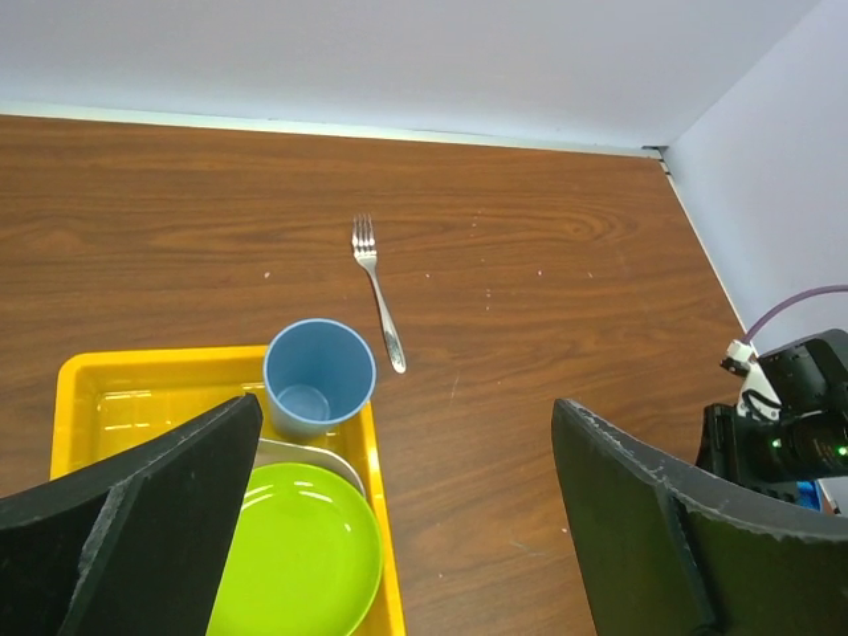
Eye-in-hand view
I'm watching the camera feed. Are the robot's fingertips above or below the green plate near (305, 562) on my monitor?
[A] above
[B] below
[A]
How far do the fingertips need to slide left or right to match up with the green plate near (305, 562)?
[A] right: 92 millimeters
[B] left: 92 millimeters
[B]
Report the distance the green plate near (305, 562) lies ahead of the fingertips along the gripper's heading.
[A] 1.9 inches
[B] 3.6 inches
[A]
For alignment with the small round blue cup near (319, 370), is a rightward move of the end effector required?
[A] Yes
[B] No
[B]
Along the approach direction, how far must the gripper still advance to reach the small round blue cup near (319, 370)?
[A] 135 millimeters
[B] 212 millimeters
[B]
